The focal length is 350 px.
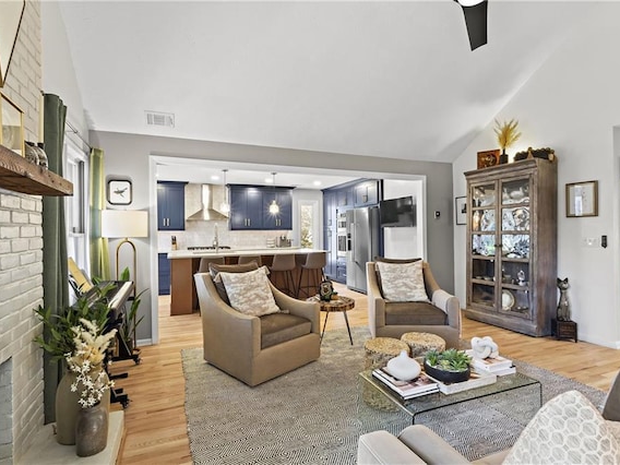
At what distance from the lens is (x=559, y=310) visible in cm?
399

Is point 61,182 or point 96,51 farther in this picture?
point 96,51

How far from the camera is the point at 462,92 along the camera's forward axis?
169 inches

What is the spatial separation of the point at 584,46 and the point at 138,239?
5.33m

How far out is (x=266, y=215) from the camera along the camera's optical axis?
856 centimetres

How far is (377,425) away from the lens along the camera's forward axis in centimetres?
204

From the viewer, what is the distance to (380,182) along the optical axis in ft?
22.2

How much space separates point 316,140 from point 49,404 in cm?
375

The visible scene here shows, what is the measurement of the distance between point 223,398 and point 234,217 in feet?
19.6

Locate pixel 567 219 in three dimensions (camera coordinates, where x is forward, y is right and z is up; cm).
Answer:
(403, 296, 14)

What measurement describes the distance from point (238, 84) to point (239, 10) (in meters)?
0.77

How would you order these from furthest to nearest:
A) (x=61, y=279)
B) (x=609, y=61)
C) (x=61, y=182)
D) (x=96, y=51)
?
(x=609, y=61), (x=96, y=51), (x=61, y=279), (x=61, y=182)

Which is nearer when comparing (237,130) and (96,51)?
(96,51)

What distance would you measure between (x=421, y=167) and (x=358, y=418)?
4.26 meters

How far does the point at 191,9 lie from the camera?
281 centimetres

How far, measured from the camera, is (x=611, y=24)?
3537 millimetres

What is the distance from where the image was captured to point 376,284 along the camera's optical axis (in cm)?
392

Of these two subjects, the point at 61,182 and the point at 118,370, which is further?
the point at 118,370

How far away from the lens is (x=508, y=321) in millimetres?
4269

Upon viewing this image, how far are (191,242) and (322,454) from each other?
6739mm

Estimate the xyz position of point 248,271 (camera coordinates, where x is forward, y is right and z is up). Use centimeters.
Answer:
(343, -60, -38)

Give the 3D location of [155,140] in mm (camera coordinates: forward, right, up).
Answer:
(4016, -1771, 1058)

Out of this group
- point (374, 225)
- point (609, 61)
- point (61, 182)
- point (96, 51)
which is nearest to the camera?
point (61, 182)
